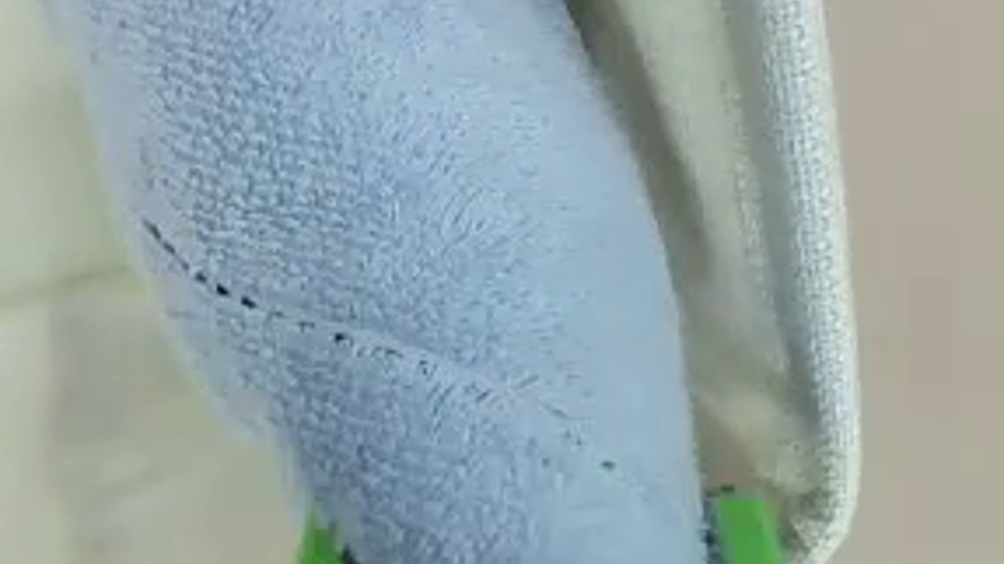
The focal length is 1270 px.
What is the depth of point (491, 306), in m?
0.124
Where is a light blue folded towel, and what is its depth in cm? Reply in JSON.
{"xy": [334, 257], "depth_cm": 12.5}
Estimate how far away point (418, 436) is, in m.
0.122
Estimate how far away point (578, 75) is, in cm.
14.4
